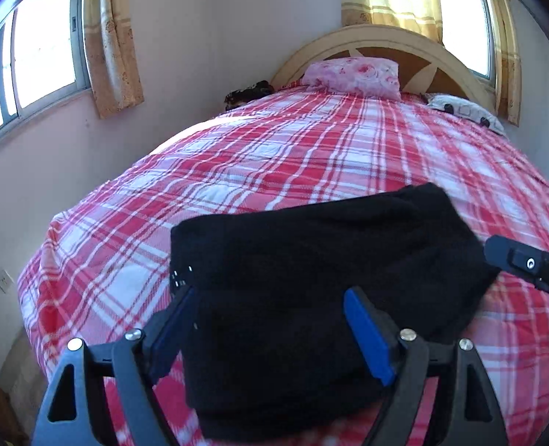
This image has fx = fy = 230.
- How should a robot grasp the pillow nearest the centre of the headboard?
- It should pinch the pillow gently by an edge and lift it slowly, since it is soft and deformable.
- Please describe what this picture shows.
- The picture shows robotic grippers near a piece of black fabric lying on a bed with a red and white plaid cover, with pillows, a wooden headboard and curtained windows in the background.
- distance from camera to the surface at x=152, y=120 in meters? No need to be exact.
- around 1.17 m
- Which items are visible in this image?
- A bed, patterned bedding, pillows, a dark garment, curtains, windows and gripper arms.
